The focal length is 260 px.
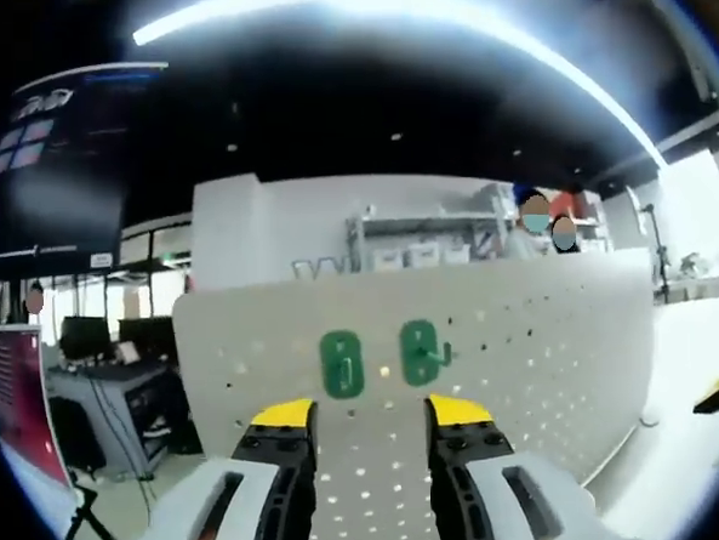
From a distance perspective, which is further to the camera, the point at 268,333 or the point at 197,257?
the point at 197,257

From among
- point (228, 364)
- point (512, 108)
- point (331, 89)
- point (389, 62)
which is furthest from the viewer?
point (512, 108)

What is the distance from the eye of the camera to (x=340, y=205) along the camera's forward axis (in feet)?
8.968

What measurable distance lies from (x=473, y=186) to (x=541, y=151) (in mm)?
1104

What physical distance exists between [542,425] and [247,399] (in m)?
0.262

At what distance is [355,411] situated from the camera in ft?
0.493

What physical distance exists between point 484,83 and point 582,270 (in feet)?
7.849

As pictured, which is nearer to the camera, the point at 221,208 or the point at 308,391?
the point at 308,391

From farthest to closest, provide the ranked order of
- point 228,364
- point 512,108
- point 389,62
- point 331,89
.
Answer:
point 512,108 > point 331,89 > point 389,62 > point 228,364

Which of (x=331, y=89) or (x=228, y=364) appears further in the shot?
(x=331, y=89)

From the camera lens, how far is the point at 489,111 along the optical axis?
1.970 metres

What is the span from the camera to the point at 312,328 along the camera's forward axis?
154 millimetres

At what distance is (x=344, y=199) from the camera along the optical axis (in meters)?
2.748

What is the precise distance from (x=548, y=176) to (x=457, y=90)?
228.6 cm

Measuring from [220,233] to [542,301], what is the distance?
2714 millimetres

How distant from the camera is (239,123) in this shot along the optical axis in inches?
74.14

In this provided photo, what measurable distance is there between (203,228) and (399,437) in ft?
9.170

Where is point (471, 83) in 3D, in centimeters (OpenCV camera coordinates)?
(96.7, -167.2, 168.4)

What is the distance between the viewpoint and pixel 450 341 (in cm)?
16.6

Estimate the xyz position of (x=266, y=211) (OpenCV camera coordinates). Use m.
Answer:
(-1.020, -0.638, 2.641)

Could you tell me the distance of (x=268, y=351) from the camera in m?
0.148

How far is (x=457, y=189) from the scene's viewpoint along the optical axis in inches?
115.79

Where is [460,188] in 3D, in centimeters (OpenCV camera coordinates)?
(125.2, -102.8, 295.0)
